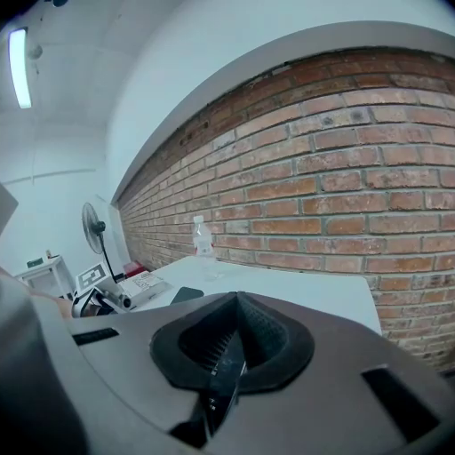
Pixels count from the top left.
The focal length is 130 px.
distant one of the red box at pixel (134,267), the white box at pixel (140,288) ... The red box.
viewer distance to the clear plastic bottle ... 42.6 cm.
